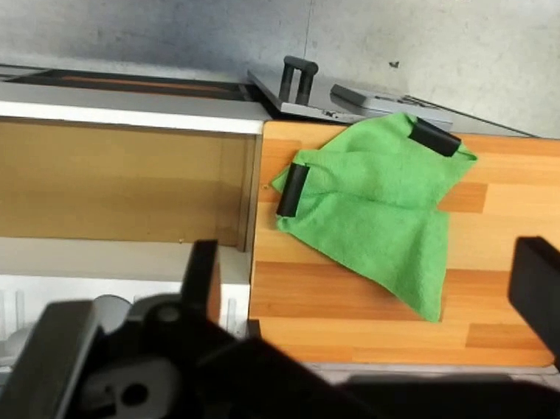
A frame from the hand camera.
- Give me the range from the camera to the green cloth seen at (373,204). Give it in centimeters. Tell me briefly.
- Close to 50.2 cm.
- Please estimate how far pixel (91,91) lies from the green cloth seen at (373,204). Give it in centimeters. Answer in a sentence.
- My estimate is 32.7 cm.
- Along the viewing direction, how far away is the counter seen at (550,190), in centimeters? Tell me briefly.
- Looks like 53.8 cm.
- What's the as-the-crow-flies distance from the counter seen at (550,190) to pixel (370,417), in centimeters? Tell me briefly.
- Roughly 52.9 cm.
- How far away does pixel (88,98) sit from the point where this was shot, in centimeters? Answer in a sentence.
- I'd estimate 54.3 cm.
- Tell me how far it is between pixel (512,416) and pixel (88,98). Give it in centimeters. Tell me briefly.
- roughly 53.0 cm
